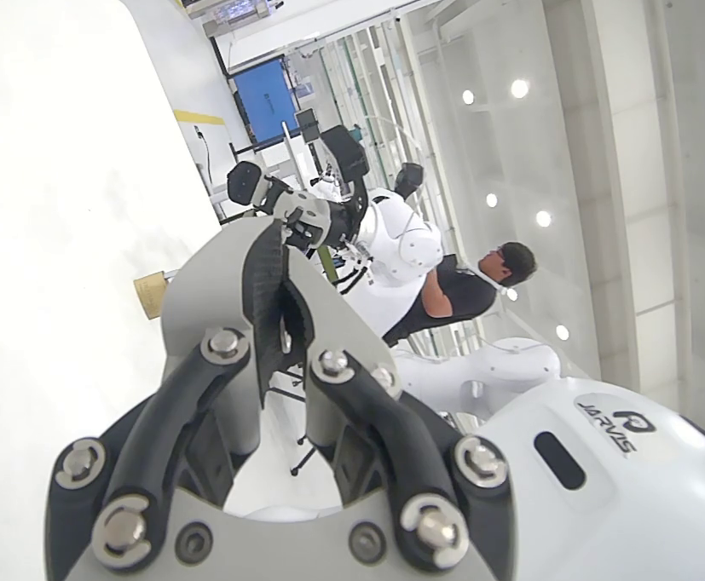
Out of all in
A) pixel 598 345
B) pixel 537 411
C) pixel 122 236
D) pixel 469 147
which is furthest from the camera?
pixel 469 147

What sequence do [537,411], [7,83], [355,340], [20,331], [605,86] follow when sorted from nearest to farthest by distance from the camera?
1. [355,340]
2. [20,331]
3. [7,83]
4. [537,411]
5. [605,86]

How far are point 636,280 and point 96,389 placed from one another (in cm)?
459.1

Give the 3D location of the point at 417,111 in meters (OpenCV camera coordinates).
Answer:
(0.915, -2.506, 5.671)

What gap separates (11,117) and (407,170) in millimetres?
2731

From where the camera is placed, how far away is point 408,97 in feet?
18.448

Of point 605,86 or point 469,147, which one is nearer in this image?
point 605,86

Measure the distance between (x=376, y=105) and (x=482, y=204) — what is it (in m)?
2.047

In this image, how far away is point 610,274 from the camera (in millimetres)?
4339

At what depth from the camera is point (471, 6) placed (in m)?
4.531

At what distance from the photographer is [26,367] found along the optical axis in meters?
0.228

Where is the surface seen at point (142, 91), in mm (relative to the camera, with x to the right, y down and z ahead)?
(-328, -313, 579)

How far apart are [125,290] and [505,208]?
5.564 m

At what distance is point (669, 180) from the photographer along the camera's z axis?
356.6 cm

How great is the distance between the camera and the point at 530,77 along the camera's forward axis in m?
4.218

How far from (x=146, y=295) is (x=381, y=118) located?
233.69 inches

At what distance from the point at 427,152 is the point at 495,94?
1244 millimetres

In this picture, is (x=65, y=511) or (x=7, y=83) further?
(x=7, y=83)

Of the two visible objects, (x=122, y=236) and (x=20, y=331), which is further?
(x=122, y=236)

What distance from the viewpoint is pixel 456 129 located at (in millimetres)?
5560

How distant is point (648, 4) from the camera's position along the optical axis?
122.01 inches

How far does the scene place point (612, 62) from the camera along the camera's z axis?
3269 millimetres

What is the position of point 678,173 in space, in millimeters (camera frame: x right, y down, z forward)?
(2626, -941, 3445)
